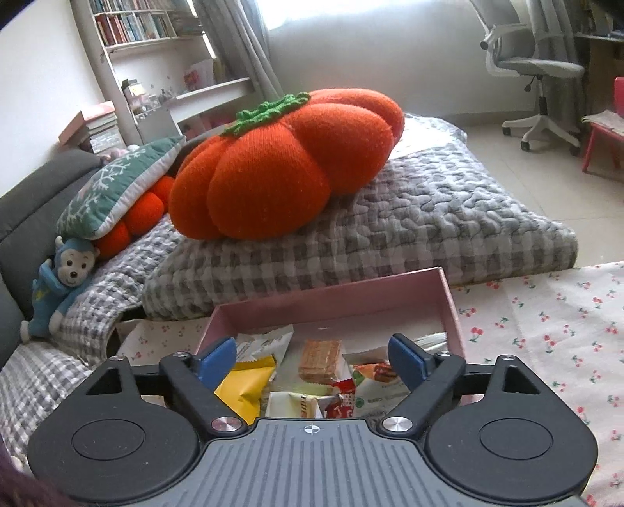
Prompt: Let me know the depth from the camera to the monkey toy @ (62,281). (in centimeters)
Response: 48.4 centimeters

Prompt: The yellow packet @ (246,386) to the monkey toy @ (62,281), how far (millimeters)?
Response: 591 millimeters

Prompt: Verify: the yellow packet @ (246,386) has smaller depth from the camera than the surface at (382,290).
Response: yes

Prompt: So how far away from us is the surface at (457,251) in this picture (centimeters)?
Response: 28.3 centimeters

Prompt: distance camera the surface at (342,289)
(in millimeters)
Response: 291 millimeters

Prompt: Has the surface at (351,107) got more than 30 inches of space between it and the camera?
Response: no

